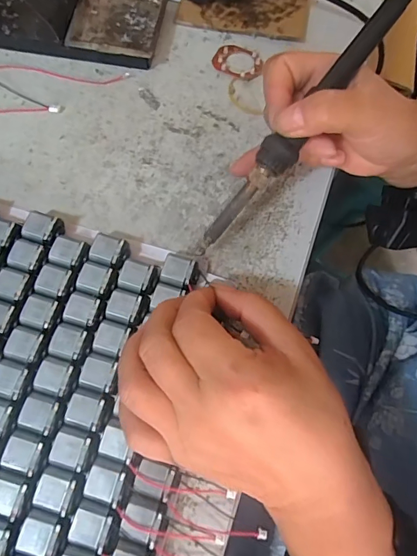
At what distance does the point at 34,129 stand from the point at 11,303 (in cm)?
13.3

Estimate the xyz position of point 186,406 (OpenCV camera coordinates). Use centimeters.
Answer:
(-1.0, 5.6, 19.9)

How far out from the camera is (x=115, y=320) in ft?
0.843

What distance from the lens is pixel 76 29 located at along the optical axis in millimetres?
308

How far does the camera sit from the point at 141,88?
31.4cm

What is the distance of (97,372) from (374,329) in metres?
0.257

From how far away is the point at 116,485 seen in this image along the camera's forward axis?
236mm

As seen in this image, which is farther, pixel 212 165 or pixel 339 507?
pixel 212 165

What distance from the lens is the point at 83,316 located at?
256 millimetres

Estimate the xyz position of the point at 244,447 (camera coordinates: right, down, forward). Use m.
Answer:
(0.016, 0.073, 0.199)

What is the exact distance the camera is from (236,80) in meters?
0.318

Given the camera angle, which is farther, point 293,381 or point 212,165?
point 212,165

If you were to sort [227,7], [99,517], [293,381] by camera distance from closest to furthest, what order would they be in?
[293,381] < [99,517] < [227,7]

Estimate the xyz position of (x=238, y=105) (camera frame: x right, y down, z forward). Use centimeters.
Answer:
(2.3, -13.5, 31.4)

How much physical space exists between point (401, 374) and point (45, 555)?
0.278 m

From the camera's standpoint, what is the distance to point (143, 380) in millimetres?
211

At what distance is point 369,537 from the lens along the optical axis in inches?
8.11

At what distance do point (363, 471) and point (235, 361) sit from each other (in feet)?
0.272

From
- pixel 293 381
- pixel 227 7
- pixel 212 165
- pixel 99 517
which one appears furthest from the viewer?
pixel 227 7

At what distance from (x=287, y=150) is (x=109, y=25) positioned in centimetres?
19.9

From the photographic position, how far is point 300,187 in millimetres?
297

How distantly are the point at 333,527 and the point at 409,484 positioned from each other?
14.9 cm

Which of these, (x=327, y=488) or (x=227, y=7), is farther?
(x=227, y=7)
